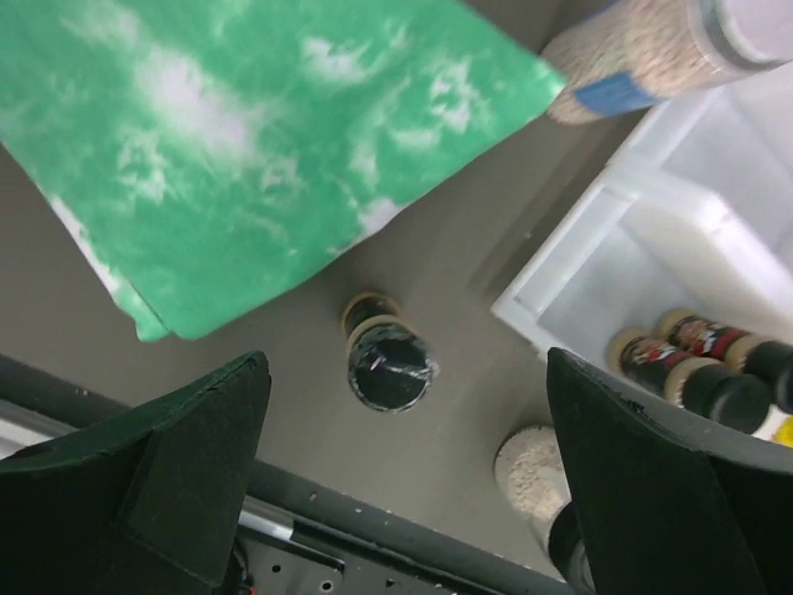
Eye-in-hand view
**Compute the distance along the gripper's forward axis from the finger tips to the black-capped spice jar at 698,384.**
62 millimeters

**Is the gripper pointing at the green-white cloth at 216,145 tightly enough, meaning within 50 millimeters? Reply YES or NO.**
NO

**am i left of the black-capped spice jar at 698,384
Reply YES or NO.**
YES

